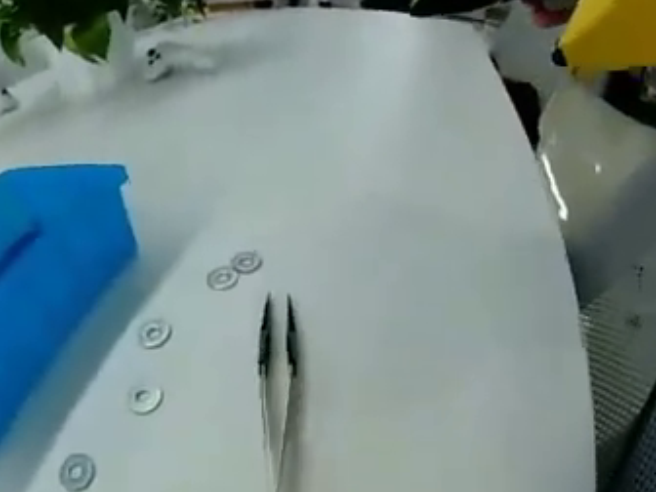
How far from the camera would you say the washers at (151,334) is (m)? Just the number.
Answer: 0.178
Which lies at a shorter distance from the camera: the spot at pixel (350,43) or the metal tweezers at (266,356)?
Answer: metal tweezers at (266,356)
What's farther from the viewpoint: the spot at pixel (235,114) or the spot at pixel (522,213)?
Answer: spot at pixel (235,114)
